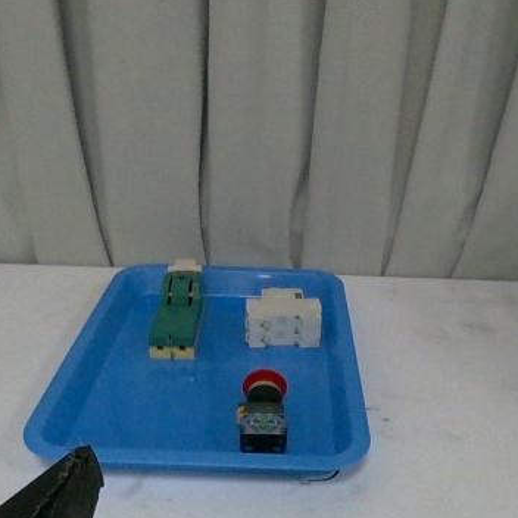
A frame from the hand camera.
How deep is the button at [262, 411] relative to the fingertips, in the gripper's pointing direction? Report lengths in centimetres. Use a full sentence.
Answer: Along where the gripper points, the separation between its tips and the button at [262, 411] is 29.2 cm.
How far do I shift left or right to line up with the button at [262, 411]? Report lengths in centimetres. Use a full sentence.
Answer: Seen from the wrist camera, the button at [262, 411] is offset from the fingertips by 1.8 cm left.
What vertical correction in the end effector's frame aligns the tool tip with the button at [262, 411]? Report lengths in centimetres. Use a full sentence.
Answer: The TCP, moving up or down in the end effector's frame to center on the button at [262, 411], needs to go 21.7 cm down.
